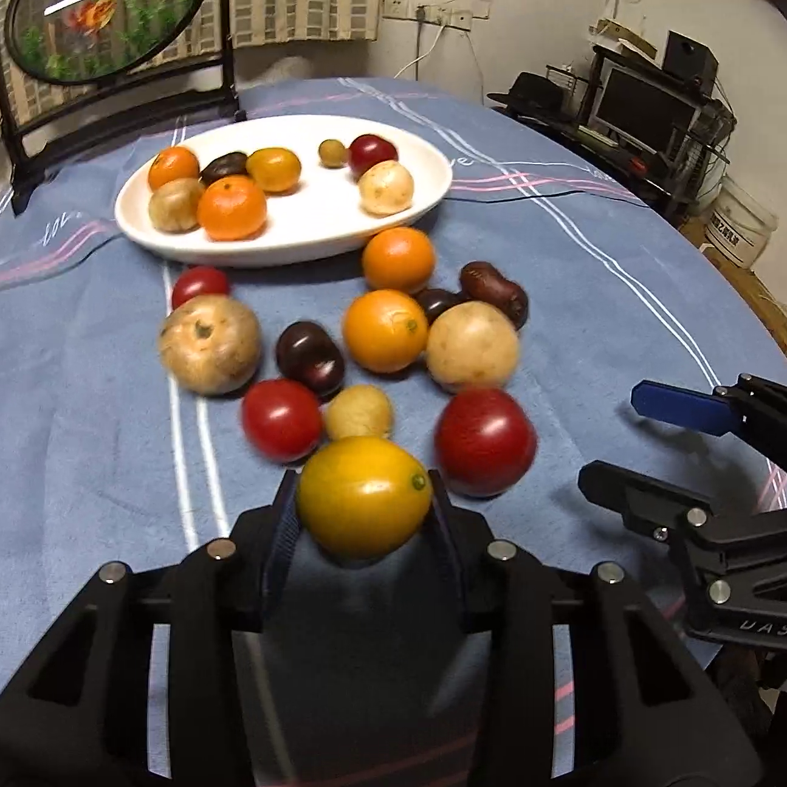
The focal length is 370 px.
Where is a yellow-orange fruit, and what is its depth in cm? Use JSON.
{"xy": [364, 496], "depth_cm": 9.4}
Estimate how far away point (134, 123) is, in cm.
36.2
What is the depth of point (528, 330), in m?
0.187
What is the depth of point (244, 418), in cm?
12.8
